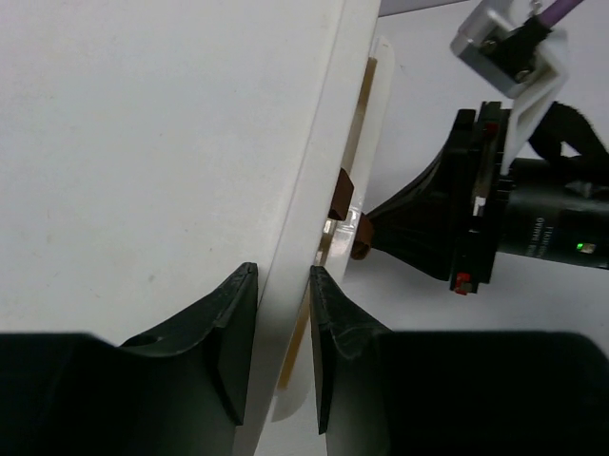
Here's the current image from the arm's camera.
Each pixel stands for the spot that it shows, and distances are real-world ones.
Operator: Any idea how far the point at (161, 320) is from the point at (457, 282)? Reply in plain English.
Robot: About 17.3 cm.
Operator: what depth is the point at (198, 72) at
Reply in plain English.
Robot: The depth is 15.8 cm.
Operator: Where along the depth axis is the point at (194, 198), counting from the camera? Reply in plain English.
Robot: The depth is 15.0 cm.
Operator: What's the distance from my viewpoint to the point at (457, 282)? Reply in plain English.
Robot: It's 22.9 cm away.
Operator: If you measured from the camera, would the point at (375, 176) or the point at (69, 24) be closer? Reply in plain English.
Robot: Looks like the point at (69, 24).
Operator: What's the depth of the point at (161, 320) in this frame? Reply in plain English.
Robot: Maybe 14.5 cm.
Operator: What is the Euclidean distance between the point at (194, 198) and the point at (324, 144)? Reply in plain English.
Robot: That's roughly 5.6 cm.
